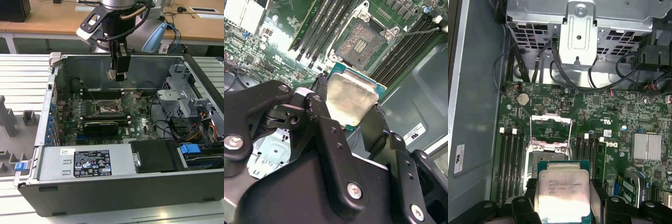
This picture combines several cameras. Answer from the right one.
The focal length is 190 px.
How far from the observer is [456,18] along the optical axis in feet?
0.552

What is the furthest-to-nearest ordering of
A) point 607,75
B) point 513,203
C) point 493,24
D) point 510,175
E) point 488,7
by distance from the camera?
1. point 607,75
2. point 510,175
3. point 493,24
4. point 488,7
5. point 513,203

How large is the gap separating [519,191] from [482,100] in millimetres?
160

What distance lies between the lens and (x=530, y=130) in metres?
0.306

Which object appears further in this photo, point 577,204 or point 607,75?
point 607,75

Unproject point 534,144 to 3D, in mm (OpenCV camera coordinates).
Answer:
(-42, 53, 301)

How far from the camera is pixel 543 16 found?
243 mm

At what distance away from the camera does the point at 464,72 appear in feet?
0.590

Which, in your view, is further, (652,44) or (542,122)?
(542,122)

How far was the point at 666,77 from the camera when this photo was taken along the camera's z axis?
301mm

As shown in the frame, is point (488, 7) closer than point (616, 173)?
Yes

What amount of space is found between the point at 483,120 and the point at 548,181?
0.479 ft

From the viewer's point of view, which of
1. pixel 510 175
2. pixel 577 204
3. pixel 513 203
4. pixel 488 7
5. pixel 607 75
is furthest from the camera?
pixel 607 75

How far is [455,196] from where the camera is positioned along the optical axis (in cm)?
19.4

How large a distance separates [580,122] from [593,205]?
0.596ft

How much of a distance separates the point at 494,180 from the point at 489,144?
0.064 m

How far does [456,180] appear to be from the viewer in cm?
19.4

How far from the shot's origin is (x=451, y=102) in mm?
163

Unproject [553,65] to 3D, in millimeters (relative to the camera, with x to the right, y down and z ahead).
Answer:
(-12, -84, 333)

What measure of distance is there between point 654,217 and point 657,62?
0.205 m

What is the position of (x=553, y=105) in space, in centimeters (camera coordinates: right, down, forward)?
(-1.1, -1.1, 31.4)

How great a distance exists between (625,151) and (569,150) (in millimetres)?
93

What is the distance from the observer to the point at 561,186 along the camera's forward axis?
0.152 m
